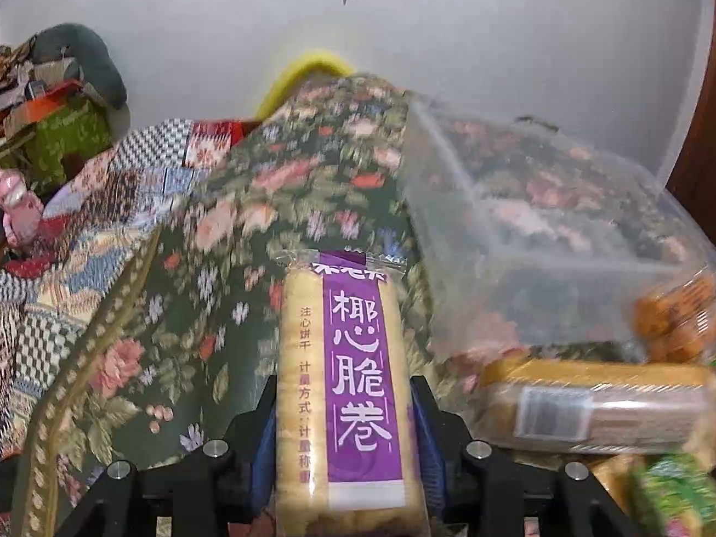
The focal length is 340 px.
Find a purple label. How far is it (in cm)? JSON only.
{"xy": [359, 396], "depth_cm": 9.5}
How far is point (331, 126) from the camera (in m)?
0.37
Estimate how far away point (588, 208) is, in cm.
26.9
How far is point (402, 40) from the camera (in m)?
1.01
